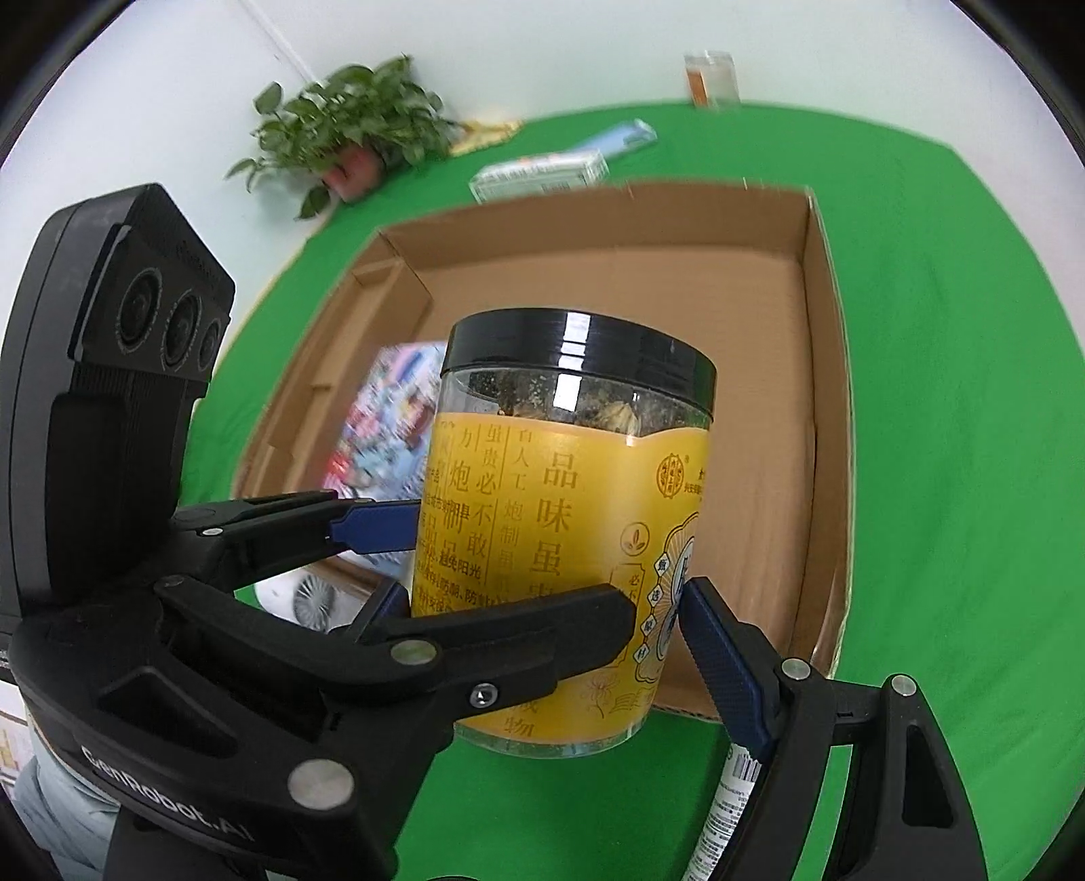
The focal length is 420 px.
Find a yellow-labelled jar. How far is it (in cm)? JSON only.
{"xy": [567, 466], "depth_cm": 9.6}
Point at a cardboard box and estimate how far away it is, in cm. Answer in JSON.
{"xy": [729, 270], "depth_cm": 28.9}
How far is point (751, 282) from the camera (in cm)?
27.8
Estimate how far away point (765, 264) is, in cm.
27.7
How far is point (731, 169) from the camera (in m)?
0.367
